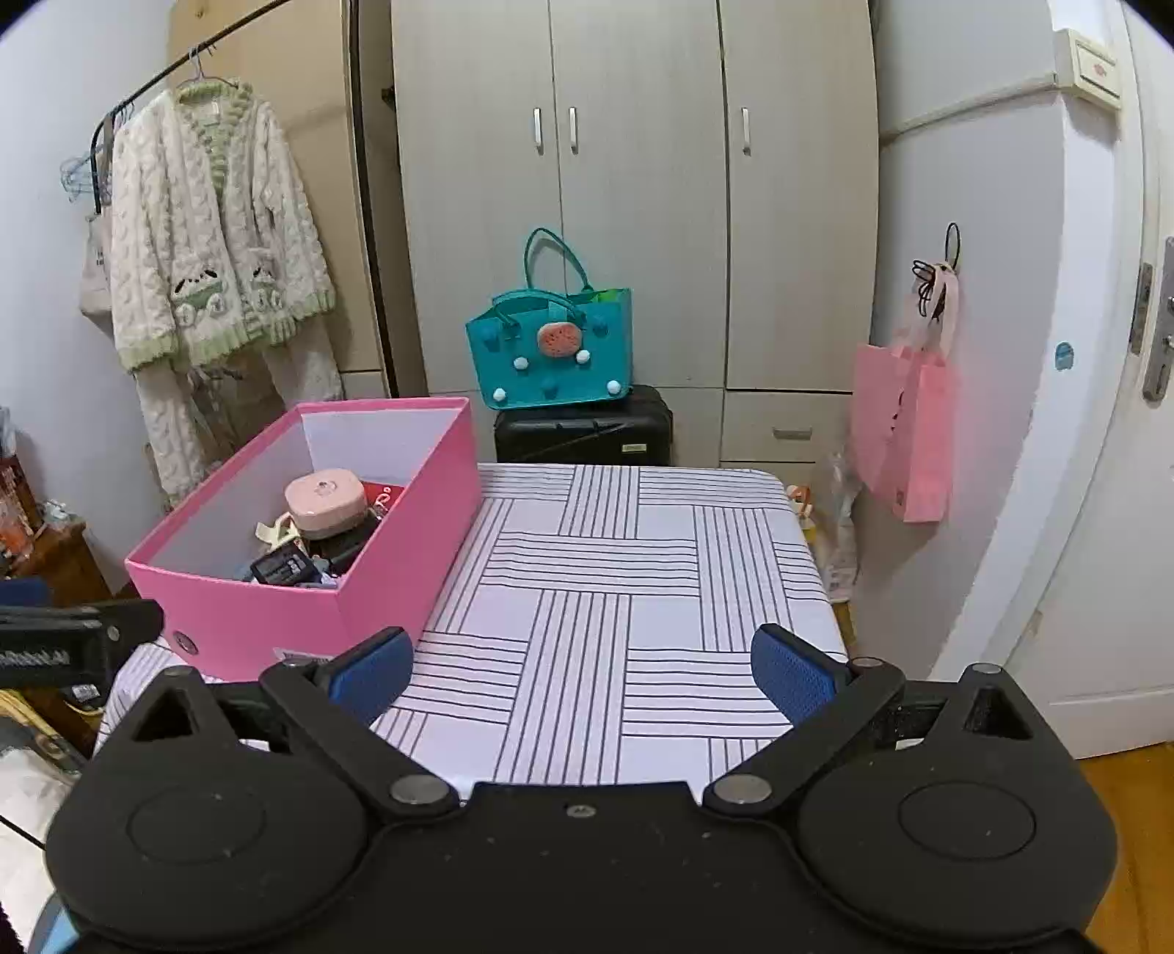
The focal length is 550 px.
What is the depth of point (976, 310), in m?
0.651
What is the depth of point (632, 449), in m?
1.091
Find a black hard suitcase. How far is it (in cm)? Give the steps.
Pixel: (583, 428)
Endpoints: (494, 425), (673, 425)
Apparent size = 673 - 494 = 179 px
Physical size ≈ 35.9 cm
Depth = focal length × physical size / apparent size = 550 × 35.9 / 179 = 110.3 cm
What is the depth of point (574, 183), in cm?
101.3
